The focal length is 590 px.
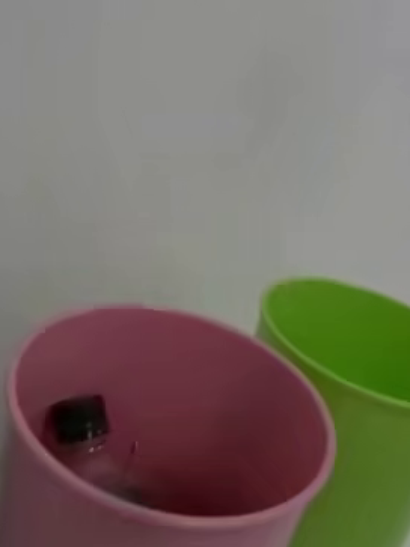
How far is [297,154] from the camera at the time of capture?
1.850 feet

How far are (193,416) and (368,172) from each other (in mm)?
368

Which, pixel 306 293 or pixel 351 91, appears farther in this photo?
pixel 351 91

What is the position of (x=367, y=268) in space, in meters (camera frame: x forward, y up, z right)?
(0.725, 0.007, 0.198)

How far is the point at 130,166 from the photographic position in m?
0.47

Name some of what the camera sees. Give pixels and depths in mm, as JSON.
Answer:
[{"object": "PET bottle", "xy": [95, 446], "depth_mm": 372}]

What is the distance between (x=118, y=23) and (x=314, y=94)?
8.35 inches

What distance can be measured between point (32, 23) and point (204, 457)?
0.992 feet

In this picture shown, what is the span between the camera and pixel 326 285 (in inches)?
19.18

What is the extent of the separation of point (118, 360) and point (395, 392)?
0.24 m

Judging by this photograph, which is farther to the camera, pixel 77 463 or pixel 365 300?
pixel 365 300

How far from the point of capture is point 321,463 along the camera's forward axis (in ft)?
0.93

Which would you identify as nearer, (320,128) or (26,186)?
(26,186)

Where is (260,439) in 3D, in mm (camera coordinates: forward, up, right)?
(365, -98, 33)

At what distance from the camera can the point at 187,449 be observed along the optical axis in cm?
39.8

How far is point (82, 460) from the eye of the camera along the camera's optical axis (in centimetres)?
37.1

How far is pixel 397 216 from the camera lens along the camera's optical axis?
2.329ft

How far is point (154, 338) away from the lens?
0.38 m
